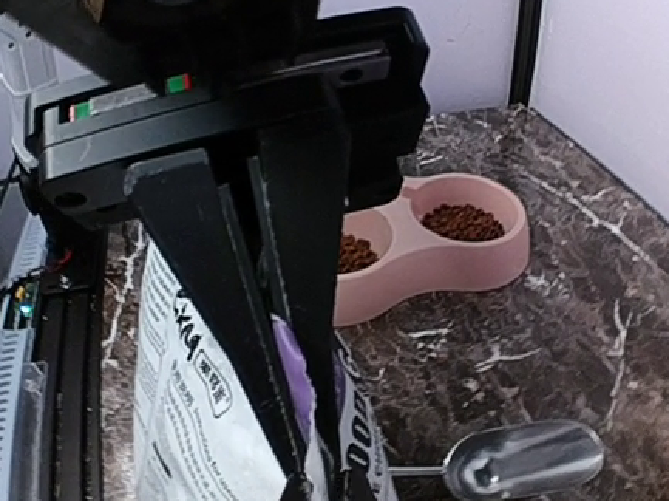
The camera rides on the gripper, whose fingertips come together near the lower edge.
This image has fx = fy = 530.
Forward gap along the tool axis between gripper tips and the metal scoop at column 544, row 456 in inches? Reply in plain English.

Around 6.6 inches forward.

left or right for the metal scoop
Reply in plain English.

Right, no doubt.

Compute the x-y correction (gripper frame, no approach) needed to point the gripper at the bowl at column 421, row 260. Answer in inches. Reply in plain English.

To center the bowl at column 421, row 260 on the tool axis, the gripper moves 3.7 inches right and 6.8 inches down.

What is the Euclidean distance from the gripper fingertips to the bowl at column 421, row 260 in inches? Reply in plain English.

Around 17.3 inches, I'd say.

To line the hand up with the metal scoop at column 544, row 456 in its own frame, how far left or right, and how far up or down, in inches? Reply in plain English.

It's 6.2 inches right and 8.2 inches down in the gripper's frame.

